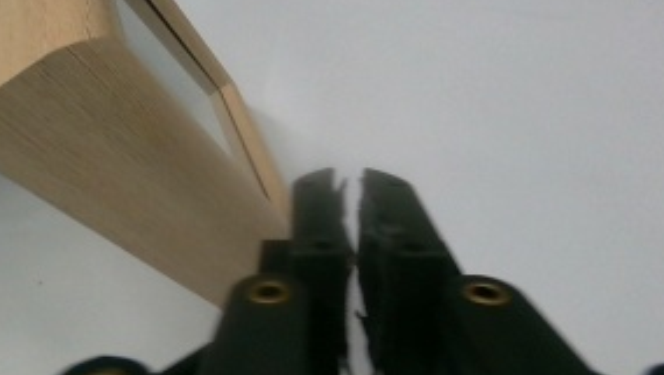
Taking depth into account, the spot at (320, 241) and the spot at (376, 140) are 158 millimetres apart.
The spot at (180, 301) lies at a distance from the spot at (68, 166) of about 102 millimetres.
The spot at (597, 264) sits 193 millimetres from the camera.
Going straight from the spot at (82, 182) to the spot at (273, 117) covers 157 millimetres.
